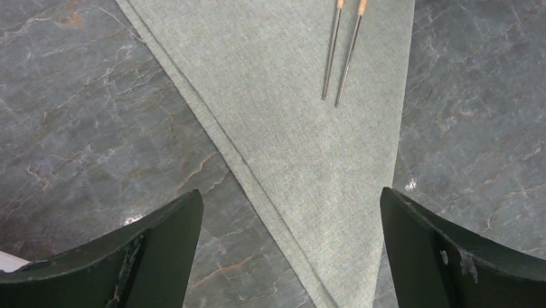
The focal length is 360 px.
Input: How far are the fingers' ends from the cloth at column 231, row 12?
Output: Looks like 266 mm.
